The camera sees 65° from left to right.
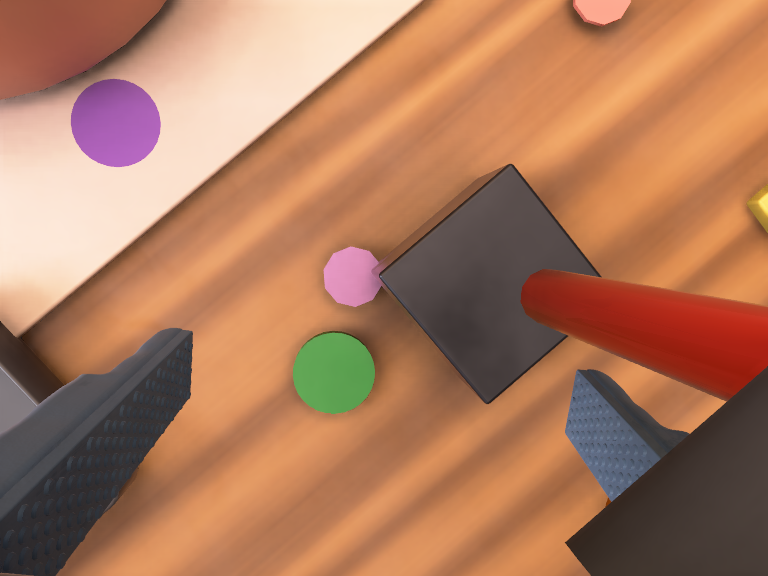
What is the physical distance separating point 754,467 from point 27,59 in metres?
0.296

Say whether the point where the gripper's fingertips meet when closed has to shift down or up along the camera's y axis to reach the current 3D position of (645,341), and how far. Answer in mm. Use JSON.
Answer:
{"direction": "up", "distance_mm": 20}

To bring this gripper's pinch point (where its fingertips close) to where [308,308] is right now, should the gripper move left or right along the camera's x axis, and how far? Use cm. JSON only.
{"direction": "left", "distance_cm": 4.1}

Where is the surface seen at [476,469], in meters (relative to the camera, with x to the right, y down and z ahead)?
(0.053, 0.103, 0.344)

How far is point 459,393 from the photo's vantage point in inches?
13.39

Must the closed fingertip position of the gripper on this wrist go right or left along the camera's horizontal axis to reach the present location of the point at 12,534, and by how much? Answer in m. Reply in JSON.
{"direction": "left", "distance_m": 0.061}

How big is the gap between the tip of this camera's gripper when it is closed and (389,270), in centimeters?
7.7

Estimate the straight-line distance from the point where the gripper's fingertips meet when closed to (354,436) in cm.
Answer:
14.1

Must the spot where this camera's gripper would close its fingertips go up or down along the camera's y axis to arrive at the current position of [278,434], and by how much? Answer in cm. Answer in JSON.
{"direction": "down", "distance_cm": 4.8}

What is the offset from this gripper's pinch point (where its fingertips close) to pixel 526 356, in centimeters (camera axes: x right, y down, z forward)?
(6.6, -0.1, 7.4)

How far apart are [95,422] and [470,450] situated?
247 millimetres

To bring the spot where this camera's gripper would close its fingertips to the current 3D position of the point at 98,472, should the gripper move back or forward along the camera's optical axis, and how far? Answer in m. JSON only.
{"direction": "back", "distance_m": 0.072}

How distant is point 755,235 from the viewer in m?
0.350

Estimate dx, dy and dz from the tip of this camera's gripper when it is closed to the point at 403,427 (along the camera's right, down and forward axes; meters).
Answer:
(0.011, 0.046, 0.133)

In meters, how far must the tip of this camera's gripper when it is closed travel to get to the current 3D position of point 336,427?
0.139

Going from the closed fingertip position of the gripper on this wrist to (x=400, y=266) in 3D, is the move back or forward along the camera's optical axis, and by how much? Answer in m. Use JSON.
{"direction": "forward", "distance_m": 0.066}

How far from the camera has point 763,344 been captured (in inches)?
3.98

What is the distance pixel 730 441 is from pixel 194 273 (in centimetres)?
28.3

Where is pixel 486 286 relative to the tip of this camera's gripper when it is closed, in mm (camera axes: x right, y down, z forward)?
(47, -33, 70)

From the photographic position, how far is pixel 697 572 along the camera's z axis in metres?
0.076
